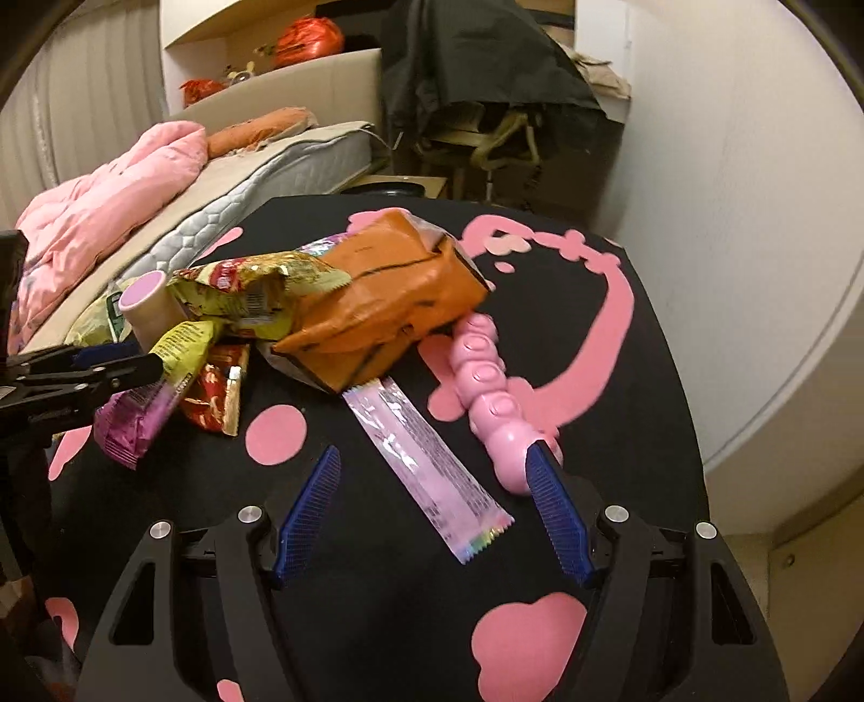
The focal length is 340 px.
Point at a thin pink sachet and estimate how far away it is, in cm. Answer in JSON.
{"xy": [426, 465], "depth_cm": 17.3}
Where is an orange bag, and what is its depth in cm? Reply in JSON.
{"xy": [377, 308], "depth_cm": 19.0}
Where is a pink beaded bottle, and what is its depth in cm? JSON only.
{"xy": [489, 400], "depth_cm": 19.0}
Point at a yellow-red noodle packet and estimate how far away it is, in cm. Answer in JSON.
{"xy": [253, 297], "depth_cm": 18.5}
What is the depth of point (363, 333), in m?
0.19
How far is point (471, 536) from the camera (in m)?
0.16
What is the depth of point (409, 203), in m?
0.41
